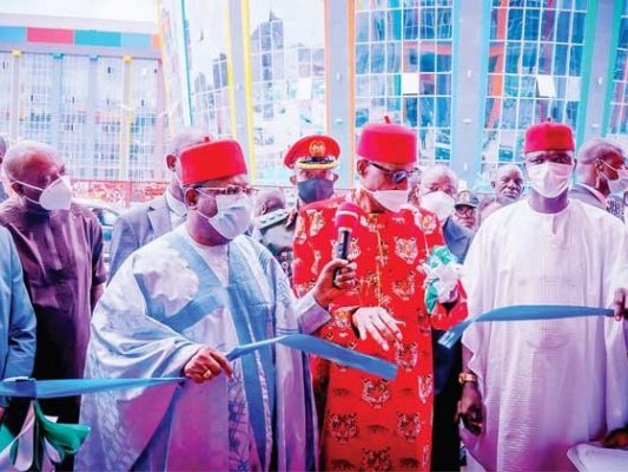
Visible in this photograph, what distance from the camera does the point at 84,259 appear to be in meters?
3.48

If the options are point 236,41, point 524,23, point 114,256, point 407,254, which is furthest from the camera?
point 236,41

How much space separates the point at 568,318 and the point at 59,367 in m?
2.30

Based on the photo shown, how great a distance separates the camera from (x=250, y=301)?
243cm

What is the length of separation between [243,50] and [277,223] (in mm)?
17677

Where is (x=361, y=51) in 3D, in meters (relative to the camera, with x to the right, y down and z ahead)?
(1.25, -4.89, 18.62)

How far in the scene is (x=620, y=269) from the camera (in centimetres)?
287

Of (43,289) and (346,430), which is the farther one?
(43,289)

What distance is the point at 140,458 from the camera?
2322 millimetres

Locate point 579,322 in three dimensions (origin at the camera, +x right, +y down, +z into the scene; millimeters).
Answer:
(1104, 361, 2950)

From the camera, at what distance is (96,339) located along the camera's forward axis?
2.32m

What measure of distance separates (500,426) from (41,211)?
2333 mm

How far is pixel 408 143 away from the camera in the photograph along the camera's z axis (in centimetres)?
275

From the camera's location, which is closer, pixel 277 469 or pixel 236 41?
pixel 277 469

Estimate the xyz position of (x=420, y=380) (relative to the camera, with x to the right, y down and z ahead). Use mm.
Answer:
(410, 559, 2725)

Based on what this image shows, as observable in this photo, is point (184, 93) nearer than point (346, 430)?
No

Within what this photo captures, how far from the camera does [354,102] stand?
18.9 m

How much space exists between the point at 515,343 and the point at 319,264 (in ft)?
3.16

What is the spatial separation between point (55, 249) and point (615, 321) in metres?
2.52

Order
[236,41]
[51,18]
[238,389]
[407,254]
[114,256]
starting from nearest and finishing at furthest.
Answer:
[238,389] → [407,254] → [114,256] → [236,41] → [51,18]

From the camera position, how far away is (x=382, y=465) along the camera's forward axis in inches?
105

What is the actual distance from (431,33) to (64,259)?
53.1 ft

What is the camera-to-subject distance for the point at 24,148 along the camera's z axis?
339 centimetres
